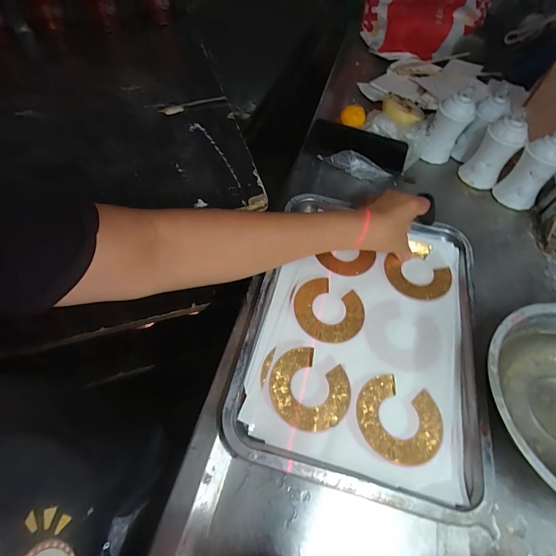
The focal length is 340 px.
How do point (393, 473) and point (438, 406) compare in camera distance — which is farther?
point (438, 406)

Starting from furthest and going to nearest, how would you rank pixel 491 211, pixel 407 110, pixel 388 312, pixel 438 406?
pixel 407 110, pixel 491 211, pixel 388 312, pixel 438 406

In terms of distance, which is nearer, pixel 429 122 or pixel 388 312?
pixel 388 312

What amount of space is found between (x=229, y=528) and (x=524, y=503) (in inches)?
10.88

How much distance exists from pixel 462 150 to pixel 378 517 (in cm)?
55.5

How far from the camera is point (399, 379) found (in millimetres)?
387

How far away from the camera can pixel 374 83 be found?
72.7 centimetres

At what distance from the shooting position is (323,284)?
0.439m

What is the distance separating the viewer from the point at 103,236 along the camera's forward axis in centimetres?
27.6

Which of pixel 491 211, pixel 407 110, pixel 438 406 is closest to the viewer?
pixel 438 406

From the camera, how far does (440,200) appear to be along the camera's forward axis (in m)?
0.546

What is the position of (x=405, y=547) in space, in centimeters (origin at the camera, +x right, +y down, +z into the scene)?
(11.0, 23.5, 31.9)

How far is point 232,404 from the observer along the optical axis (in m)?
0.342

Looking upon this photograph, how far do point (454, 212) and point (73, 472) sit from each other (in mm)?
562

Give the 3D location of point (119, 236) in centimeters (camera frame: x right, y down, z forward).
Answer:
(-13.7, -3.6, 28.7)

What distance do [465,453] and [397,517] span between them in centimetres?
9.0

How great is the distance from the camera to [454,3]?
682 millimetres

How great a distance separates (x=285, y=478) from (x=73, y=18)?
36.88 inches

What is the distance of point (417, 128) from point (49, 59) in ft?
2.359

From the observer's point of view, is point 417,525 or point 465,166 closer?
point 417,525

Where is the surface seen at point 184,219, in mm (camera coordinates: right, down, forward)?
(-89, -56, 318)

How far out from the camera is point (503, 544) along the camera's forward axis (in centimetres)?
32.3

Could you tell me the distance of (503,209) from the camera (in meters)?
0.549
